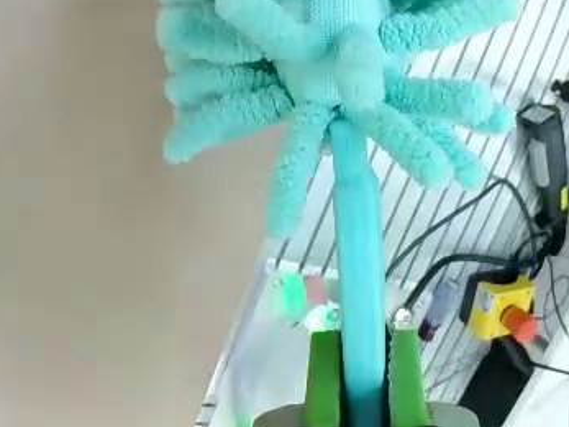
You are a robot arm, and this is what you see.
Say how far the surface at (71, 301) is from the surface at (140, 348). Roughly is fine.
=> Roughly 7 cm in a straight line.
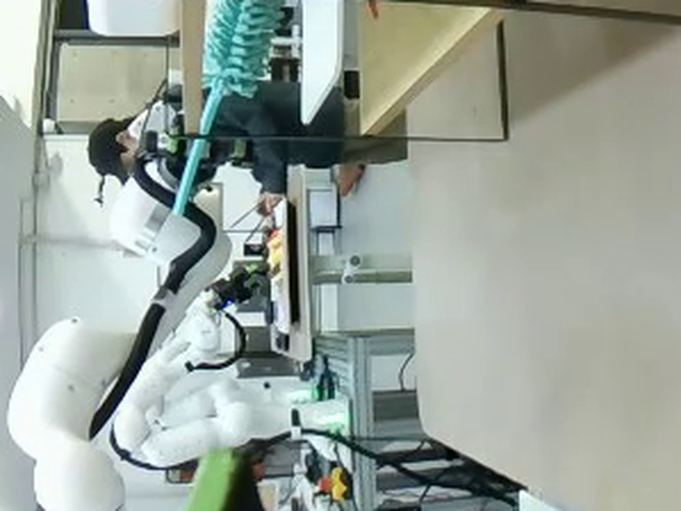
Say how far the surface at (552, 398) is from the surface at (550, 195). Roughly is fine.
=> Roughly 20 cm in a straight line.
